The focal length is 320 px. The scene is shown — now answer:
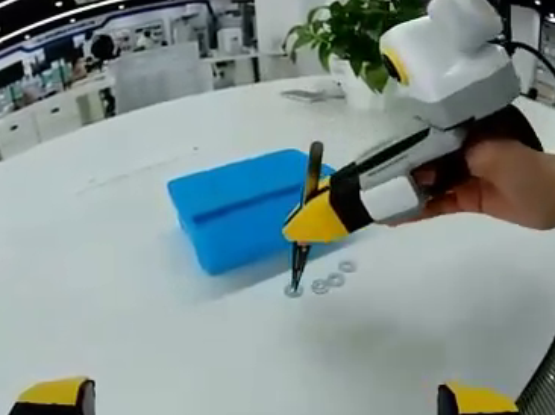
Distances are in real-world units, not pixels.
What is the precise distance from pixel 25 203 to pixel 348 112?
0.74 m

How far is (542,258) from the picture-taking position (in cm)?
27.3

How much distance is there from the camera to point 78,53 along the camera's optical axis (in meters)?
3.93

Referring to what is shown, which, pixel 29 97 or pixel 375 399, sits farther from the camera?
pixel 29 97

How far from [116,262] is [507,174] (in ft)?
1.18

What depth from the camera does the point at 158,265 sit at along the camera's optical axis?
12.11 inches

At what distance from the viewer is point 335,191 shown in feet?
0.65

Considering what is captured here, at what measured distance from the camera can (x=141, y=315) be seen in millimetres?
251

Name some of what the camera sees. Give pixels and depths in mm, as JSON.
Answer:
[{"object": "tweezers", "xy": [299, 264], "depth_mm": 240}]

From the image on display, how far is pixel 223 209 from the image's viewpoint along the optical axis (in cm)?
38.1

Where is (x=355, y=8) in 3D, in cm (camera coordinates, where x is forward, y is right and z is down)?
(62.6, 18.4, -46.8)

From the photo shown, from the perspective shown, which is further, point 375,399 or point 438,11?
point 375,399

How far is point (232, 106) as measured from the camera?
0.85m

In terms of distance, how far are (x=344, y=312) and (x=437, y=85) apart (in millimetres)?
184

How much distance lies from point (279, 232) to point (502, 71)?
0.23 meters

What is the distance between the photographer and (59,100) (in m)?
2.00

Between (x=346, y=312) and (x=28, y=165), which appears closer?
(x=346, y=312)

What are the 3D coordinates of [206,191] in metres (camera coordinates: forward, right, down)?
(0.369, -0.083, -0.019)
